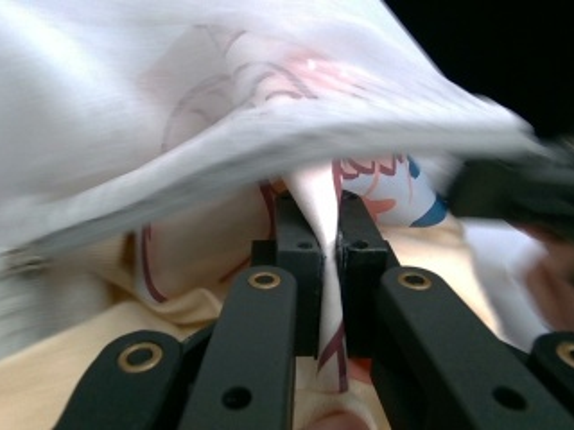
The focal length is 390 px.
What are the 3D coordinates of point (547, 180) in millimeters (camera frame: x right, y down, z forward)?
(100, -13, 151)

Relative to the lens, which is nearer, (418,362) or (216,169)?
(418,362)

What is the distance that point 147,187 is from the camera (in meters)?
0.10

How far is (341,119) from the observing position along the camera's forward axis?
0.09 metres

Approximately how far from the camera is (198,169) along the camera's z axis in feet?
0.30

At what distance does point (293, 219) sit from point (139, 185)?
0.129ft

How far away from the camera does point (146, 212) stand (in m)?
0.10

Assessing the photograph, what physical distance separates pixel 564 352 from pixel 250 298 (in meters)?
0.05

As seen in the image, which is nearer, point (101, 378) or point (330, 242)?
point (101, 378)

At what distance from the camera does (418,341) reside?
60mm

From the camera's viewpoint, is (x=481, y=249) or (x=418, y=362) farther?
(x=481, y=249)

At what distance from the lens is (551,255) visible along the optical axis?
196mm

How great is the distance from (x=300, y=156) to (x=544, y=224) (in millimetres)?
125

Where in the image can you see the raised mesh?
[78, 117]

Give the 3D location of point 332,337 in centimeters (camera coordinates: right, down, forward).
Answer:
(1.0, 2.6, 8.4)

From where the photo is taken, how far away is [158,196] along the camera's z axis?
0.10 meters

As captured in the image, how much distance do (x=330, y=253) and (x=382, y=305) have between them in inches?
0.75

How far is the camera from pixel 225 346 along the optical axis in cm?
6.0
